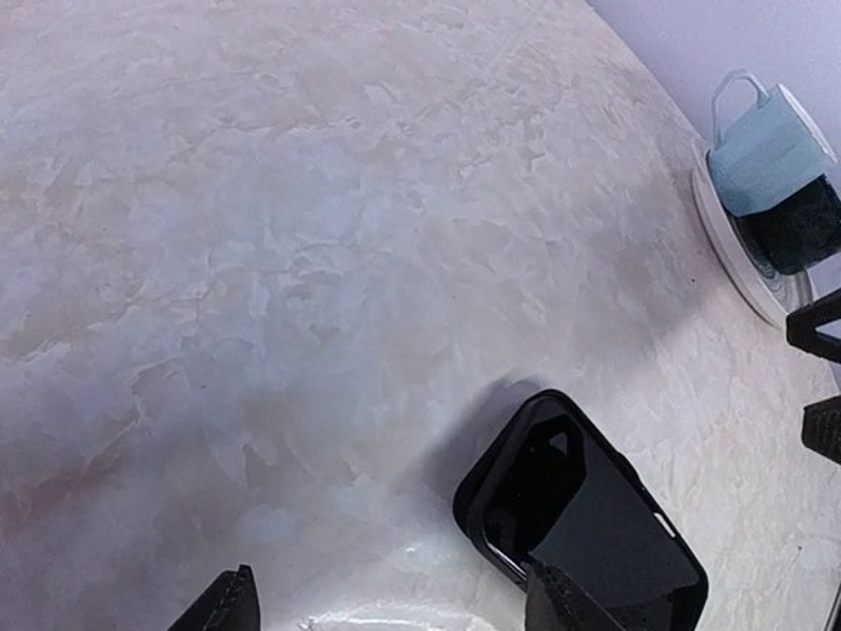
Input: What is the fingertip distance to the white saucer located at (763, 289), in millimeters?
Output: 375 millimeters
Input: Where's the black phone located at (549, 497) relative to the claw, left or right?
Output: right
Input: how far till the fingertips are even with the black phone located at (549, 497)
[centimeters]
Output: 8.0 centimeters
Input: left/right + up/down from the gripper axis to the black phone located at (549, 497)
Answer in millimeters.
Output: right 65 millimeters / down 51 millimeters
